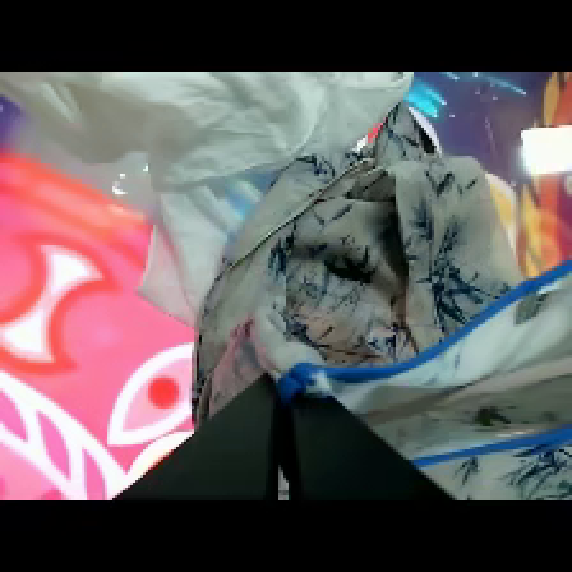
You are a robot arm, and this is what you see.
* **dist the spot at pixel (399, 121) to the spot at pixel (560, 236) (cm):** 20
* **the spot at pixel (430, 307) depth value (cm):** 54
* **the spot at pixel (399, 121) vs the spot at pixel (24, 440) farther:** spot at pixel (399, 121)
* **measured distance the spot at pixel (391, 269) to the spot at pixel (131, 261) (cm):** 21
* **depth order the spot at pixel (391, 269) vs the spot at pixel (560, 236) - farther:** spot at pixel (560, 236)
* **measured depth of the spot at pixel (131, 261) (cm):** 47
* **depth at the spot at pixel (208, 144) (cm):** 47
